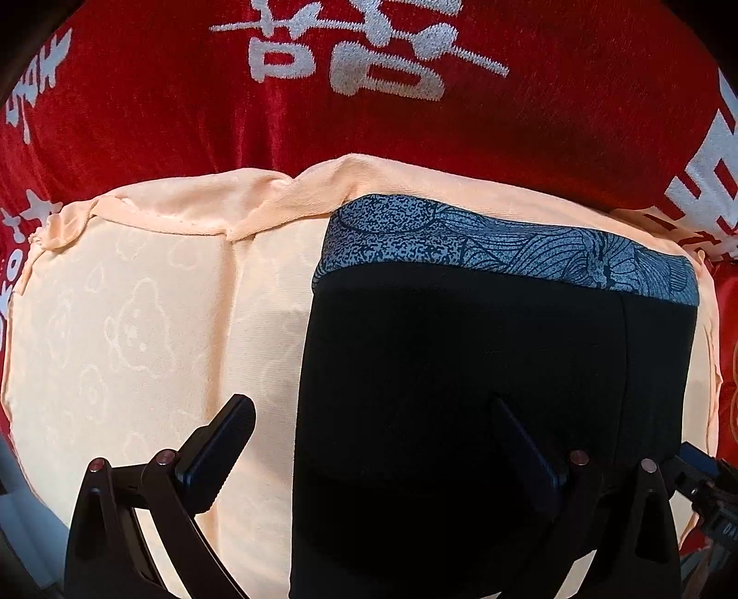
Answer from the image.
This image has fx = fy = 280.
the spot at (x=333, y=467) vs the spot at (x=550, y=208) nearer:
The spot at (x=333, y=467)
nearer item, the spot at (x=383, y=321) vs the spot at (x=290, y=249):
The spot at (x=383, y=321)
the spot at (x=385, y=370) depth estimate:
0.103 meters
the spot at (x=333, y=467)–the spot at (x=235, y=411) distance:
0.043 meters
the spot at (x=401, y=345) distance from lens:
0.106 meters
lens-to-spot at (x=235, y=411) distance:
0.095 meters
